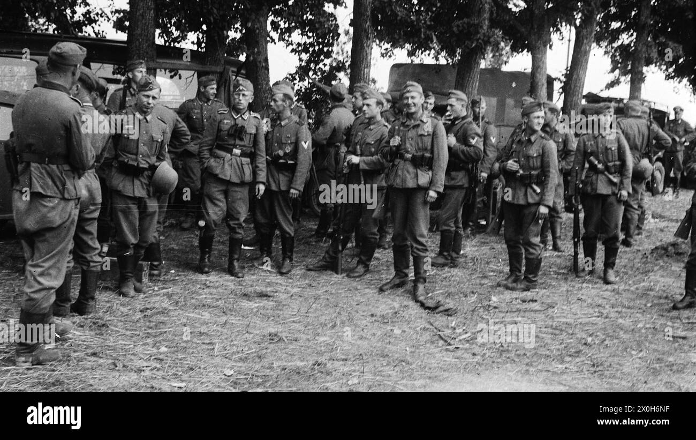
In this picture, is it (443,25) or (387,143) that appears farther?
(443,25)

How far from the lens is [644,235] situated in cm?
1127

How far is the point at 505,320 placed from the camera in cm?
673

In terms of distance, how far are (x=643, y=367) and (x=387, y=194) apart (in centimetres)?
311

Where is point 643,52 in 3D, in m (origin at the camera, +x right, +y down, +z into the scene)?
(8.76, -4.97, 21.72)

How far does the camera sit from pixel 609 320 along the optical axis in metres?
6.78

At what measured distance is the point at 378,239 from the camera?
948cm

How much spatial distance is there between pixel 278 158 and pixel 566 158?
4258 millimetres

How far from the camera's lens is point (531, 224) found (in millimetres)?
7688

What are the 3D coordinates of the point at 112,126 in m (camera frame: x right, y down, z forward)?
(-2.16, -0.86, 6.71)

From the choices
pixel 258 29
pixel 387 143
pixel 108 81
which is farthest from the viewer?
pixel 258 29

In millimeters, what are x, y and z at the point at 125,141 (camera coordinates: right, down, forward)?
(-2065, -729, 6777)

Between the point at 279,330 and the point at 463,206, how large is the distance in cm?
512

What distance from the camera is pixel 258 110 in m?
13.4

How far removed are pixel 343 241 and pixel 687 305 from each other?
3654mm

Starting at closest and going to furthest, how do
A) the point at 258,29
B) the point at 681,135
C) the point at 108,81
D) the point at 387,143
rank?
the point at 387,143, the point at 108,81, the point at 258,29, the point at 681,135

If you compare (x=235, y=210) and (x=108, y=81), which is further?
(x=108, y=81)

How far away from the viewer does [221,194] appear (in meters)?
7.88

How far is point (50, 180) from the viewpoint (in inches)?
199

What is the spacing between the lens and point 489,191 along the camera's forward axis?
430 inches

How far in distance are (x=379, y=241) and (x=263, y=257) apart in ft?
6.31

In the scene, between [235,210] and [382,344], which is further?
[235,210]

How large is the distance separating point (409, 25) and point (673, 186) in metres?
6.60
